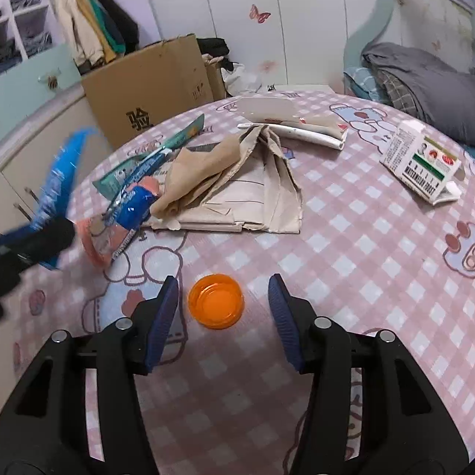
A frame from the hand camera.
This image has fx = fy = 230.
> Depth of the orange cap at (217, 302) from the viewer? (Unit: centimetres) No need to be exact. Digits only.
12
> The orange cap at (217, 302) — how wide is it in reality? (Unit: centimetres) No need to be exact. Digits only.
3
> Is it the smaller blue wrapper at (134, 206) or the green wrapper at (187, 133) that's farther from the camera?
green wrapper
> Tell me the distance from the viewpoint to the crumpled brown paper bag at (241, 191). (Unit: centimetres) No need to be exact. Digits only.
17
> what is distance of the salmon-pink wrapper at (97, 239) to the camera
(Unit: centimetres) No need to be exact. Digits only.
16
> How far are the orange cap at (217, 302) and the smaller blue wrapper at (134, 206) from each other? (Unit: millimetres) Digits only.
95
